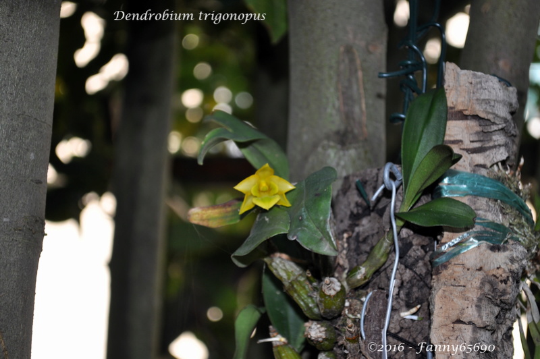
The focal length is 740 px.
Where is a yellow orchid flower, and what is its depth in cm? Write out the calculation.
Position in the image: (264, 189)
Opposite edges: (235, 189), (293, 185)
Size in the image = sqrt((293 - 235)^2 + (189 - 185)^2) = 58 px
Actual size: about 4.8 cm
Depth = focal length * actual size / size in the image = 740 * 4.8 / 58 = 61.2 cm
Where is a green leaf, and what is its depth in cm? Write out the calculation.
Position in the image: (422, 129)
Opposite edges: (403, 185), (437, 89)
Size in the image = sqrt((437 - 403)^2 + (185 - 89)^2) = 102 px
Actual size: about 8.2 cm
Depth = focal length * actual size / size in the image = 740 * 8.2 / 102 = 59.5 cm
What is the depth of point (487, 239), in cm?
57.7
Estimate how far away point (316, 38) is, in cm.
71.0
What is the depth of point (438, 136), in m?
0.59
